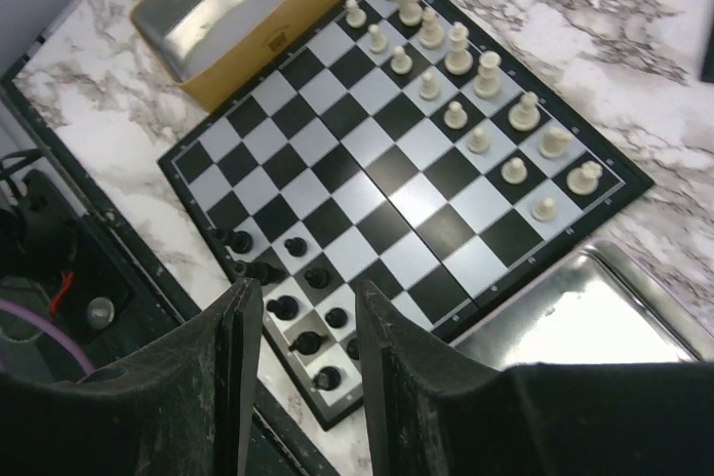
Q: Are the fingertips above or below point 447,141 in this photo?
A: In the photo, the fingertips are below point 447,141.
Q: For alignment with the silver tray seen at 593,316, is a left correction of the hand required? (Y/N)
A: N
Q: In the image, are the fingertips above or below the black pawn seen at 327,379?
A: The fingertips appear above the black pawn seen at 327,379 in the image.
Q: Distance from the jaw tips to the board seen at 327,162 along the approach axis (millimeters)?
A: Approx. 194 millimeters.
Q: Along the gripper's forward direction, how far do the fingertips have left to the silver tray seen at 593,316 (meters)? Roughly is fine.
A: Around 0.07 meters to go.
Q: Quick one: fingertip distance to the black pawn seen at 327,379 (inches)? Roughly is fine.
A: It measures 8 inches.
